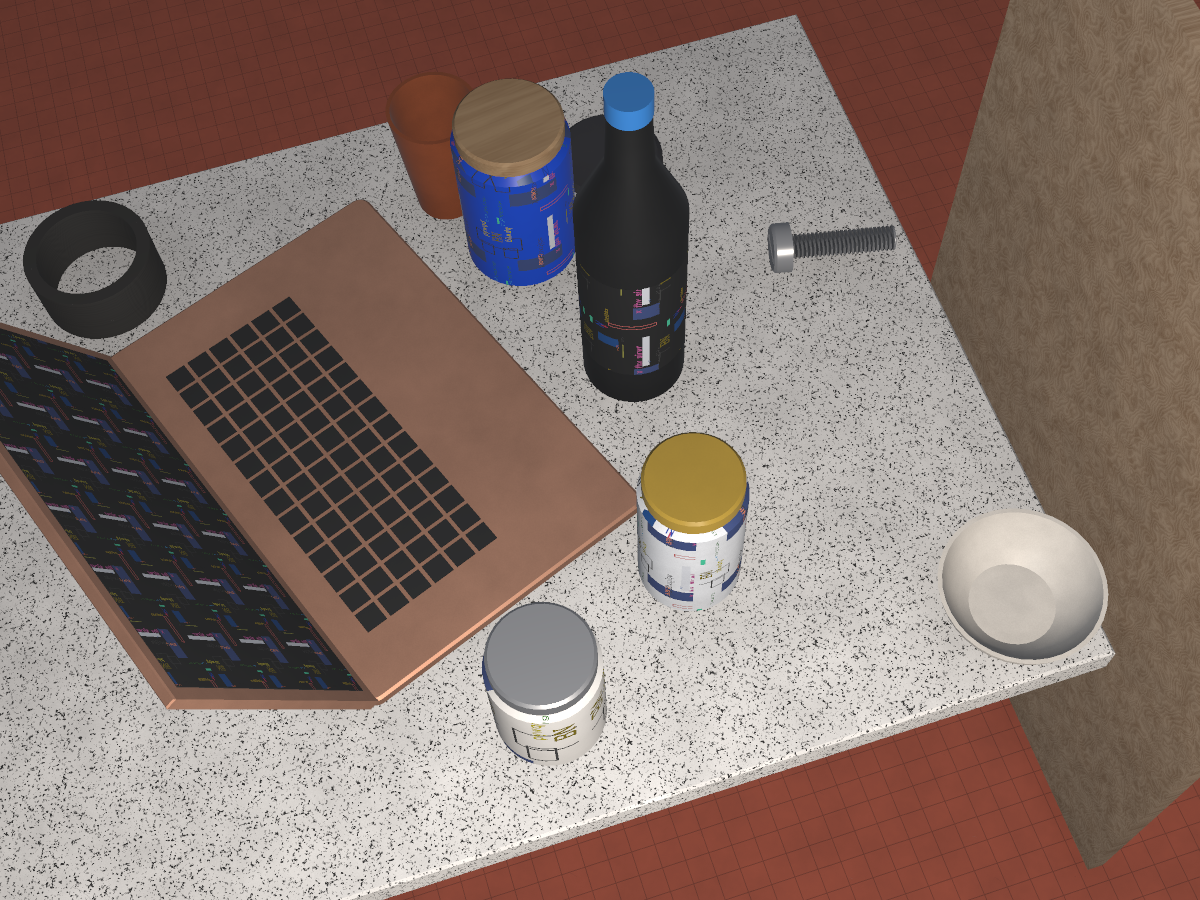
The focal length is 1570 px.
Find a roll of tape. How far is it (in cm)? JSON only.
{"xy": [83, 238], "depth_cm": 122.6}
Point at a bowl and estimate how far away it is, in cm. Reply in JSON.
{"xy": [1022, 586], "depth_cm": 108.3}
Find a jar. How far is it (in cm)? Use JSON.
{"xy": [545, 683], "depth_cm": 94.4}
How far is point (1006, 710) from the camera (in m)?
1.978
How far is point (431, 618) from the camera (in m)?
1.076
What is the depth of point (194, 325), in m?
1.193
